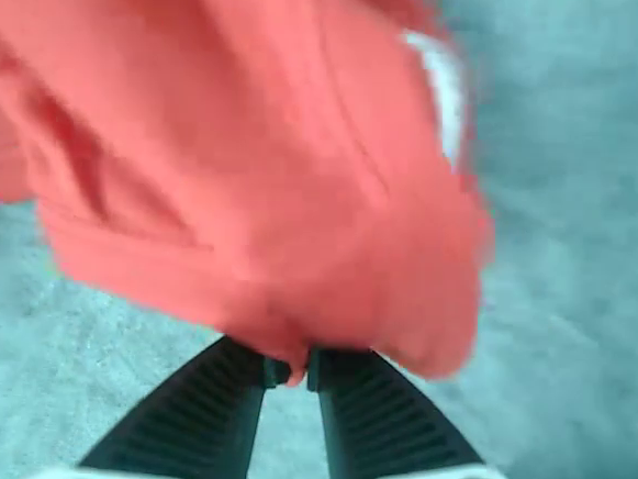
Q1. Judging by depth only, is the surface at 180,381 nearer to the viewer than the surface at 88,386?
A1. Yes.

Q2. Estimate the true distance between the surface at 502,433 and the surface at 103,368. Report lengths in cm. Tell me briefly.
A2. ~16.0 centimetres

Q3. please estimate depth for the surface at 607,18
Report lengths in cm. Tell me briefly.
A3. About 13.6 centimetres.

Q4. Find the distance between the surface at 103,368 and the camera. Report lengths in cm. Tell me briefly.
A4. 19.2 centimetres or so.

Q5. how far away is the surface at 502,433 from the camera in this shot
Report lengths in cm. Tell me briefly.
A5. Around 20.4 centimetres.

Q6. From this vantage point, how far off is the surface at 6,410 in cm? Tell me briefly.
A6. 20.3 centimetres, roughly.

